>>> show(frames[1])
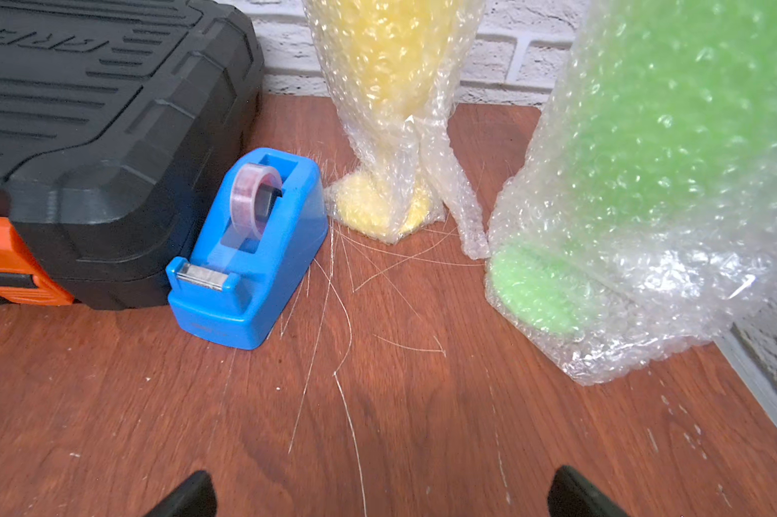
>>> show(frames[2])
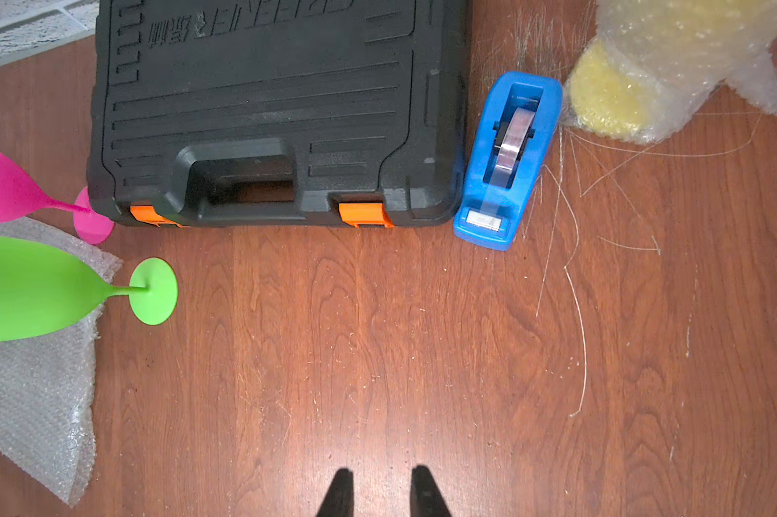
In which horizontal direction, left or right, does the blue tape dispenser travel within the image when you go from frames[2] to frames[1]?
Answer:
left
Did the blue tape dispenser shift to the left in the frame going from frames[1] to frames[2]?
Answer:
no
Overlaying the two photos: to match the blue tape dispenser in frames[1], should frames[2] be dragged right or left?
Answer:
left
